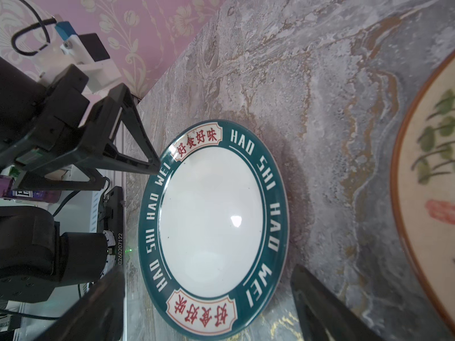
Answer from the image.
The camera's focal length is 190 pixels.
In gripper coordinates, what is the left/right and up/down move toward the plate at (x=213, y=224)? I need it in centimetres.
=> right 0.8 cm, then down 4.2 cm
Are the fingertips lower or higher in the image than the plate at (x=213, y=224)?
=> lower
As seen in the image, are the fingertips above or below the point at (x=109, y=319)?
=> above
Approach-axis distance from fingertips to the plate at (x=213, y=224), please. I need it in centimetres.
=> about 8.0 cm
